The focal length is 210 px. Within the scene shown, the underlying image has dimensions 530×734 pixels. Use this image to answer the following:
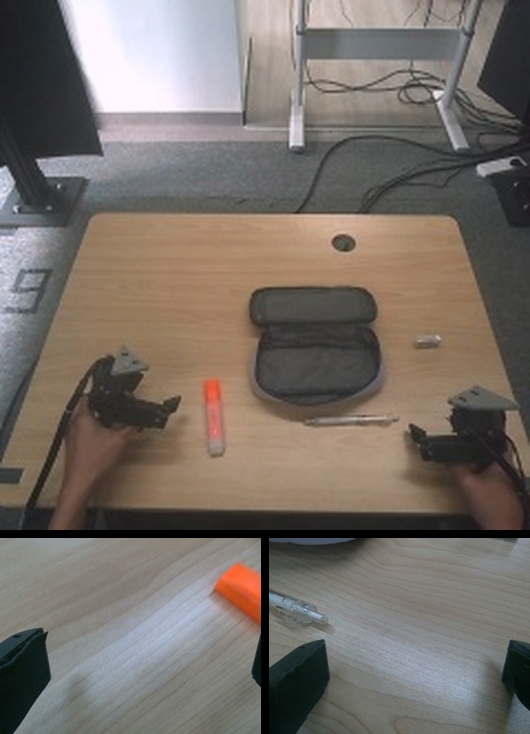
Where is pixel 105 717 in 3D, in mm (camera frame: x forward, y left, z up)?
(111, 13, -44)

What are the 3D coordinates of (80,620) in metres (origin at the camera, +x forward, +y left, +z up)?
(0.134, 0.032, 0.010)

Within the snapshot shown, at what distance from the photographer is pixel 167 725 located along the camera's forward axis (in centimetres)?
10.9

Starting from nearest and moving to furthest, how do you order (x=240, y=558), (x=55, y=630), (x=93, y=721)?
(x=93, y=721), (x=55, y=630), (x=240, y=558)

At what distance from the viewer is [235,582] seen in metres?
0.130

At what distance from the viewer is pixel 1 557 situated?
15.6 centimetres

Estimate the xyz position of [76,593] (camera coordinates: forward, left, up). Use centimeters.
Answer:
(14.3, 3.7, 2.9)

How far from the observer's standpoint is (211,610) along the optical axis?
138mm

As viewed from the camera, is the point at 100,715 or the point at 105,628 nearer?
the point at 100,715

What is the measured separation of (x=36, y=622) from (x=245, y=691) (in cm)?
13.4

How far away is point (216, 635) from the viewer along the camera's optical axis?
13.0 cm

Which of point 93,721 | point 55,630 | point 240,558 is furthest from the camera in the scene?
point 240,558

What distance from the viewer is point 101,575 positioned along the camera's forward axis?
0.488 feet

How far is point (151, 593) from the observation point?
5.62 inches

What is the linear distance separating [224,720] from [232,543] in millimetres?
134

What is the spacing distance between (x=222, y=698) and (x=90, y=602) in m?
0.101

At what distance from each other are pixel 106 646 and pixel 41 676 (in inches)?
2.03

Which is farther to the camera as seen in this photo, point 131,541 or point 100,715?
point 131,541

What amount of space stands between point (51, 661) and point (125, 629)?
0.048 meters

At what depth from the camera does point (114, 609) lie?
0.138 m

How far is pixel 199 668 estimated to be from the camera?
12.1 centimetres

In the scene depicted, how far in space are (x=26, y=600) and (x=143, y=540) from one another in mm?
97

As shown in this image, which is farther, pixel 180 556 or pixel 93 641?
pixel 180 556
